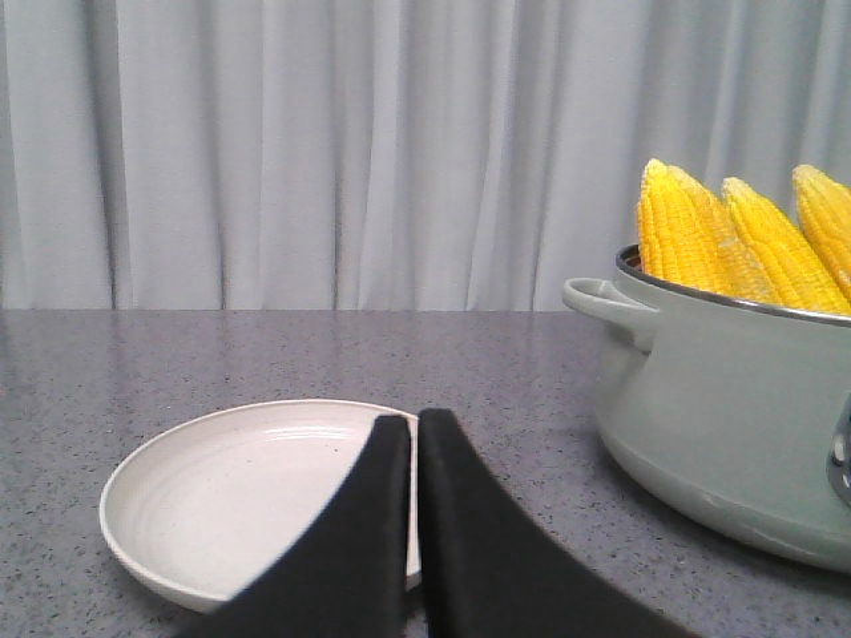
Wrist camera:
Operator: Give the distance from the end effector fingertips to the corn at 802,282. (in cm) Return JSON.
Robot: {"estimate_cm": 39.3}
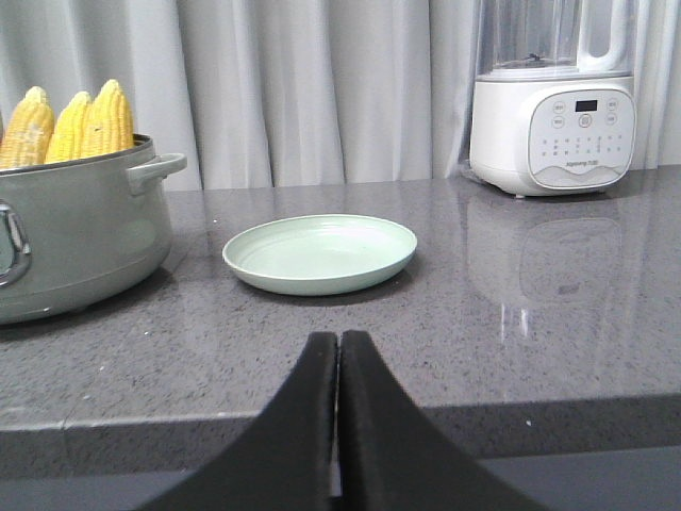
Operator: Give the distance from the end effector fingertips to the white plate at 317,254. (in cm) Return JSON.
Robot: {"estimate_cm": 44.6}
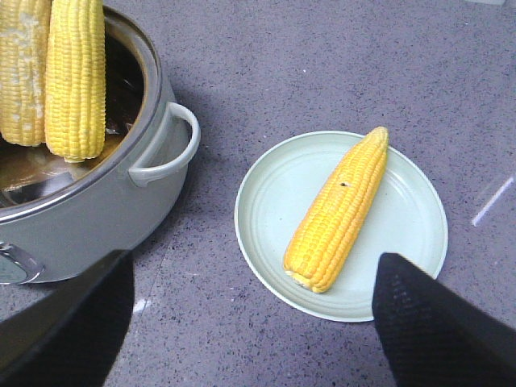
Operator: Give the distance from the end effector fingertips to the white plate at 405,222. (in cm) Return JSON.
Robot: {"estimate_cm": 30.6}
